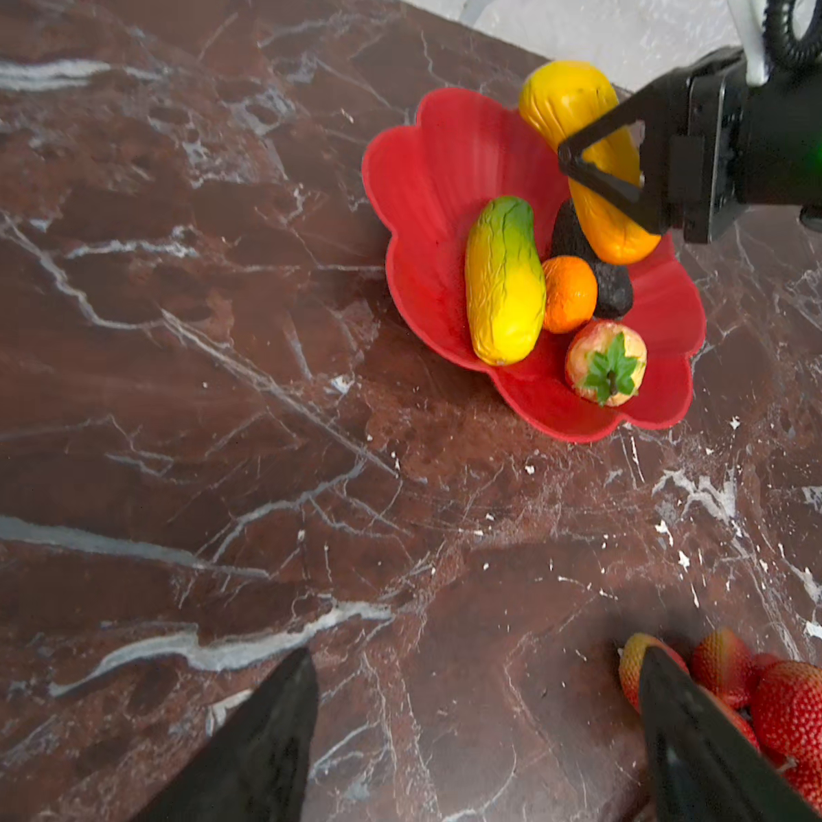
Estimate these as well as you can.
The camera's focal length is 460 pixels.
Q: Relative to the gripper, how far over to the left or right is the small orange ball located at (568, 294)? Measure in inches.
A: From here, 2.5 in to the right.
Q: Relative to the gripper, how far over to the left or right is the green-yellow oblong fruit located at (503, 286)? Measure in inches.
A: From here, 0.7 in to the right.
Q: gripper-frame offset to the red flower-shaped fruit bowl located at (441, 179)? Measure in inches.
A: It's 0.8 in to the left, 3.0 in up and 11.3 in forward in the gripper's frame.
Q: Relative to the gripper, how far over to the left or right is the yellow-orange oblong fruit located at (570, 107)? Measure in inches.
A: From here, 2.2 in to the right.
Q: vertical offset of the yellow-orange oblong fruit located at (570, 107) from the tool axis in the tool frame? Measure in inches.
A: The up/down move of the end effector in its own frame that lines it up with the yellow-orange oblong fruit located at (570, 107) is 4.5 in up.
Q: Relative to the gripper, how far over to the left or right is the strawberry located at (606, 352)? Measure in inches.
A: From here, 3.2 in to the right.
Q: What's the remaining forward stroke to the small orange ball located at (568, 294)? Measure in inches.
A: About 9.5 in.
